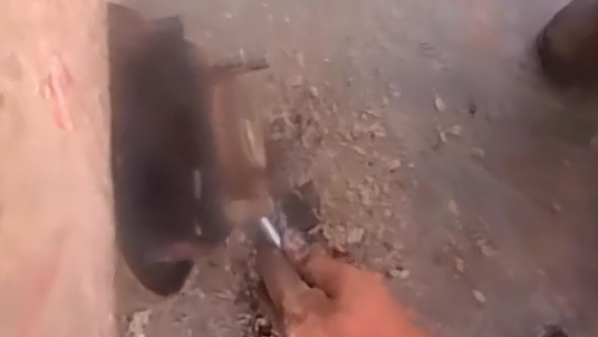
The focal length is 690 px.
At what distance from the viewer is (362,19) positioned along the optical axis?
2.324ft

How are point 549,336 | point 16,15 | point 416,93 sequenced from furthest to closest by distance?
1. point 416,93
2. point 549,336
3. point 16,15

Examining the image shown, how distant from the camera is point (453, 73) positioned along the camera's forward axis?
2.243 feet

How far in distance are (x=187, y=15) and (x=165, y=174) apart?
1.279ft

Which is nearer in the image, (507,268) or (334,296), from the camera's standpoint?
(334,296)

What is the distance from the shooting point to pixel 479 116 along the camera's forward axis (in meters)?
0.673

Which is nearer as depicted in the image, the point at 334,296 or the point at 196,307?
the point at 334,296

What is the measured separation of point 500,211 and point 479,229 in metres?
0.027

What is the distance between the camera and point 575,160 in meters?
0.652

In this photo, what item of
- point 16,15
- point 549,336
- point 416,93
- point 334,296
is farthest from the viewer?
point 416,93

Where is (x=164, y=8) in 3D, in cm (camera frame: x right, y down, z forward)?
(-14.2, -17.1, 74.2)

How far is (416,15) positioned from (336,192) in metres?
0.201

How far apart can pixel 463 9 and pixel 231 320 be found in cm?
38.2

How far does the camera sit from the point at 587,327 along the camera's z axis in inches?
23.98

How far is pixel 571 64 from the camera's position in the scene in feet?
2.160

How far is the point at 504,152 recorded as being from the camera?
0.660m

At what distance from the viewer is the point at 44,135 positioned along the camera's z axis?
0.080 metres

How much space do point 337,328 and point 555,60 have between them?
1.169 ft

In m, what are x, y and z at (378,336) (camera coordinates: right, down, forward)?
(0.055, 0.115, 0.479)

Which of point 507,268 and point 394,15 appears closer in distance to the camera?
point 507,268

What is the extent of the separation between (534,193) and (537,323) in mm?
119

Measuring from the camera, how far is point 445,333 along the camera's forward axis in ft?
2.060

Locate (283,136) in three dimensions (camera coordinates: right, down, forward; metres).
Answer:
(-0.014, -0.032, 0.687)
